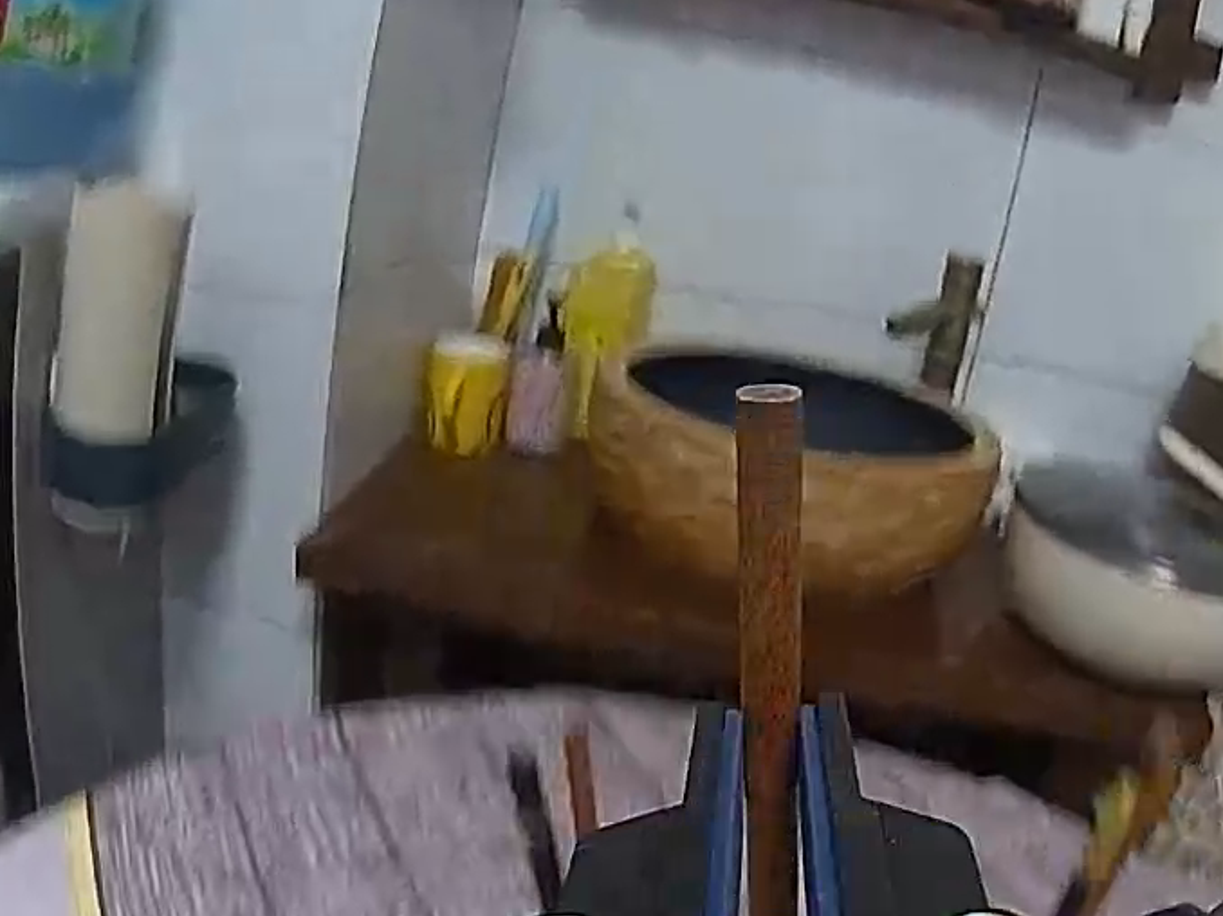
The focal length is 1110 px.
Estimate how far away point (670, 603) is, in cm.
90.3
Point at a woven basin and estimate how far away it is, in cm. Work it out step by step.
Pixel: (901, 467)
Endpoints: (589, 441), (985, 506)
Span in pixels = sqrt((985 - 589)**2 + (506 - 441)**2) = 401 px
True span ~ 34.6 cm
Distance from the camera = focal length * true span / span in pixels = 1110 * 34.6 / 401 = 95.8 cm
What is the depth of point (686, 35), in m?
1.179
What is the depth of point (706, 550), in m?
0.916
